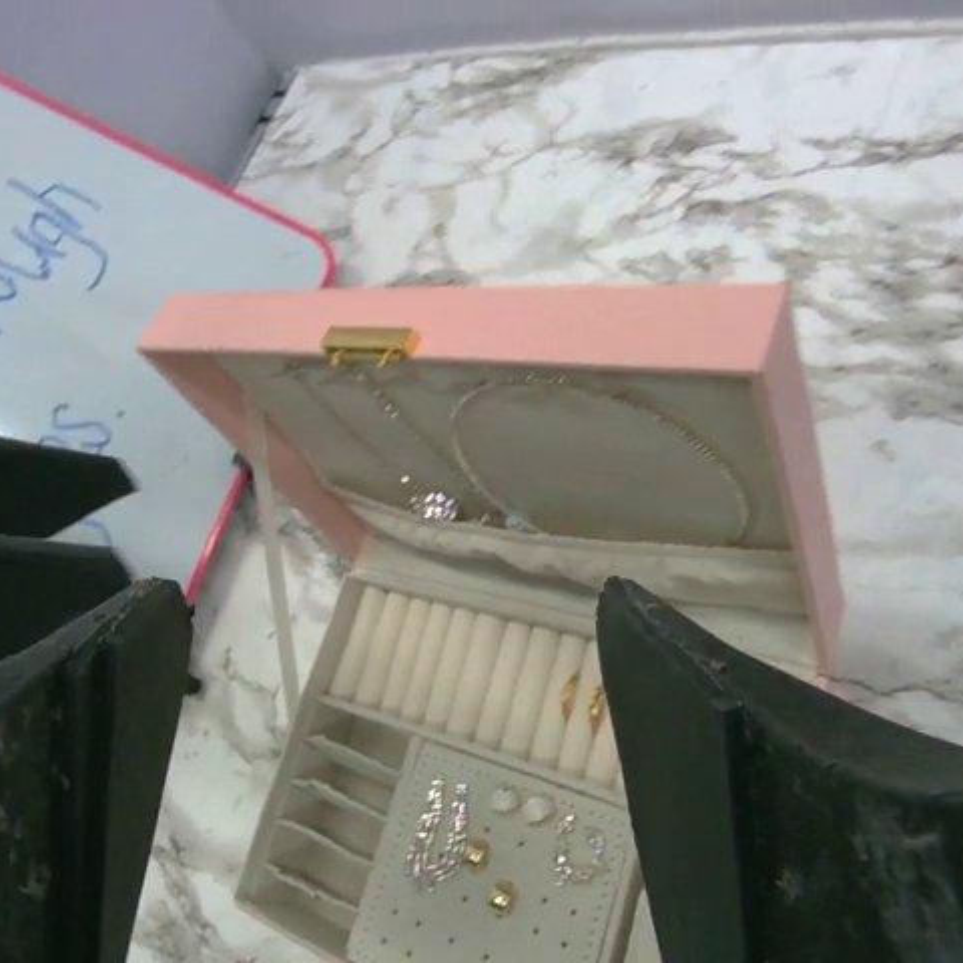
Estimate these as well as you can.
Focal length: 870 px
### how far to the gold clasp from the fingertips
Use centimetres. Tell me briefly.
12.1 centimetres, roughly.

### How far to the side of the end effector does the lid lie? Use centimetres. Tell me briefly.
Best guess: 5.1 centimetres right.

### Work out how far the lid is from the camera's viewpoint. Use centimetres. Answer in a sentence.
I'd say 28.4 centimetres.

